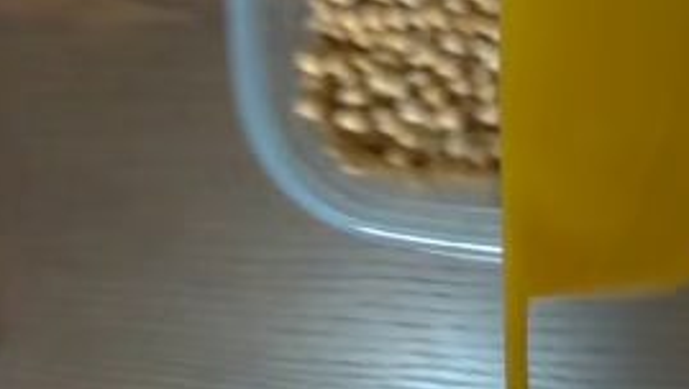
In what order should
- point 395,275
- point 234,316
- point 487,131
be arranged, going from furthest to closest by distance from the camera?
point 234,316 → point 395,275 → point 487,131

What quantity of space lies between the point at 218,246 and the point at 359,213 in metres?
0.112

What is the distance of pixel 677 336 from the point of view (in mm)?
255

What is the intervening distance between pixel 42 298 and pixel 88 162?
0.196ft

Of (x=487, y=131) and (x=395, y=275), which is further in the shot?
(x=395, y=275)

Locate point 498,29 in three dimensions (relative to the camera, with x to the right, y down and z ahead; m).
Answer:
(0.040, -0.042, 0.213)

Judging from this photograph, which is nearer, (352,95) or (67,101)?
(352,95)

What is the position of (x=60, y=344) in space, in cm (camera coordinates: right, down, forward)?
(-10.7, 5.9, 34.4)

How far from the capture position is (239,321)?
313 millimetres

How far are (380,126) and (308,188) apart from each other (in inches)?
1.00

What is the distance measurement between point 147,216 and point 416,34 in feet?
0.464

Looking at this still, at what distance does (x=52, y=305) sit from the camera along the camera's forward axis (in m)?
0.341

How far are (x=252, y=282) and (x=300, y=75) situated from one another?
112 mm

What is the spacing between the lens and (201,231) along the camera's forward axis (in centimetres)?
31.1

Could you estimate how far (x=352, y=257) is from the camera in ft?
0.959

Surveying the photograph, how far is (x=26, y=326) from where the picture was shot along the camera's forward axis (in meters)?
0.347

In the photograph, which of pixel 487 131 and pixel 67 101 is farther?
pixel 67 101

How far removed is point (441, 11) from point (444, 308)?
110mm

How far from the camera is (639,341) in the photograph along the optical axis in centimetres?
26.0

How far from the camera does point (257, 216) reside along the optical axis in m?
0.302

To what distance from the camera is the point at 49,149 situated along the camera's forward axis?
0.326 metres

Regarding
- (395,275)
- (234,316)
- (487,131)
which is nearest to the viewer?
(487,131)

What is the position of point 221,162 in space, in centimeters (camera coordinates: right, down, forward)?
(-4.1, -1.1, 30.3)
